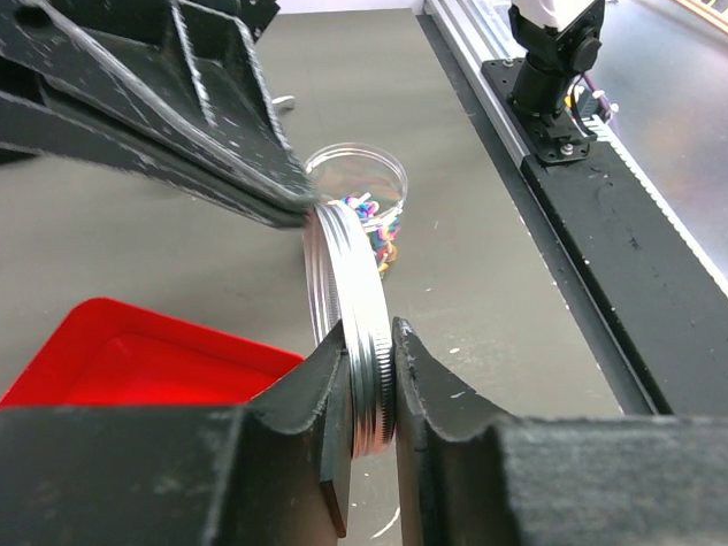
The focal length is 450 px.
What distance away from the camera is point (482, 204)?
1.553 ft

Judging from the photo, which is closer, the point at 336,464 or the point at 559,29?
the point at 336,464

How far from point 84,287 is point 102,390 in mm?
102

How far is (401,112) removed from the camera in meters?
0.550

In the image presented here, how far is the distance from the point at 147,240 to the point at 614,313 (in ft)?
1.435

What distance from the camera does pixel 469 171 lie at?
0.499 m

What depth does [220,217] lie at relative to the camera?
442 mm

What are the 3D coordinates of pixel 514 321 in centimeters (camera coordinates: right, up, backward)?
(13.4, -4.3, -39.7)

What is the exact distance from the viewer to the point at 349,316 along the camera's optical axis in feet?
0.371

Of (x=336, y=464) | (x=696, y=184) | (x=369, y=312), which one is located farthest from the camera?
(x=696, y=184)

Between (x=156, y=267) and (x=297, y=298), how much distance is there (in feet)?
0.431

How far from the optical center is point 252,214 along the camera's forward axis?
0.424ft

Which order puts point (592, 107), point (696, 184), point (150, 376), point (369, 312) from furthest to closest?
point (592, 107)
point (696, 184)
point (150, 376)
point (369, 312)

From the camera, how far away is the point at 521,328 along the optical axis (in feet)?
1.290

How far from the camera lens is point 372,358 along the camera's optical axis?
11.2 cm

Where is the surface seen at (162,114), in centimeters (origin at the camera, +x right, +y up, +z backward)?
(-5.3, 4.2, -11.9)

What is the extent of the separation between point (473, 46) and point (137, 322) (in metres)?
0.571

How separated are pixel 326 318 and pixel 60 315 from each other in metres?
0.317

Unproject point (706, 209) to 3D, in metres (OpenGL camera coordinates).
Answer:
(0.377, 0.070, -0.483)

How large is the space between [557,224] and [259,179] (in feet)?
1.375

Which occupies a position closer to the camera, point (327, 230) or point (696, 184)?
point (327, 230)

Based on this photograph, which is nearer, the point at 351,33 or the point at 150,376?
the point at 150,376

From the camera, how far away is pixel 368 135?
0.523 metres
